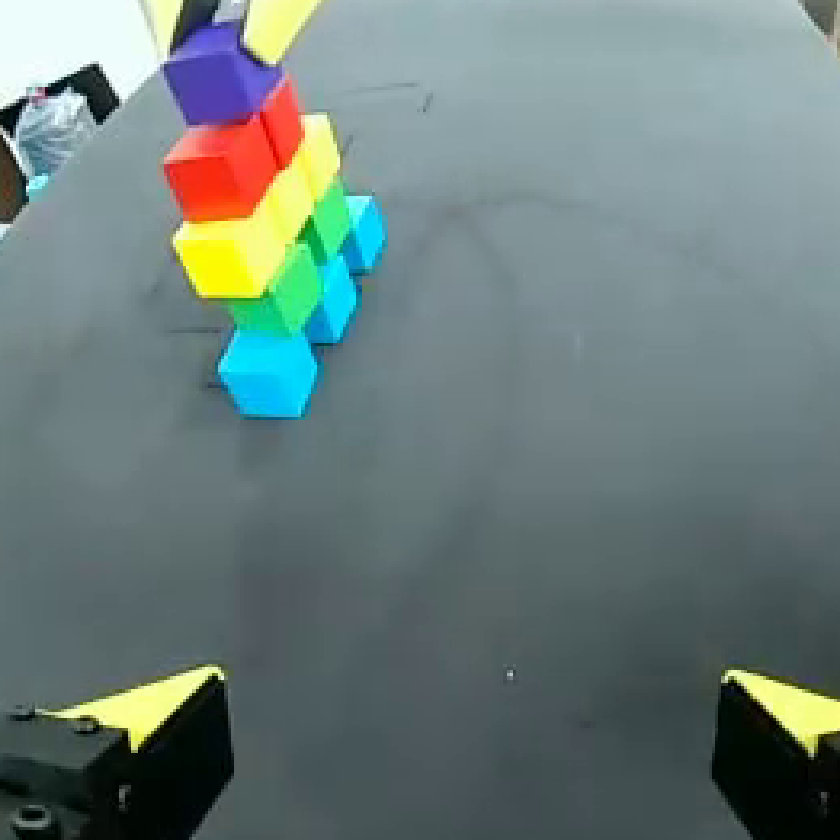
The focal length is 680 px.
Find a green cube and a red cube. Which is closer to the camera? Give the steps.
Green cube: at (286, 306), depth ~ 26.8 cm
Red cube: at (222, 165), depth ~ 21.7 cm
Comparison: 21.7 < 26.8
Answer: red cube
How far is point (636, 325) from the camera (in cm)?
30.2
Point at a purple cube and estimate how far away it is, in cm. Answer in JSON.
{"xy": [216, 75], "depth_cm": 20.3}
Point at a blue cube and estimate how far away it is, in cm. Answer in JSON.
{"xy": [264, 370], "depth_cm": 27.0}
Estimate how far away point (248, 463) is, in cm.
28.1
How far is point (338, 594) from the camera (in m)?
0.242
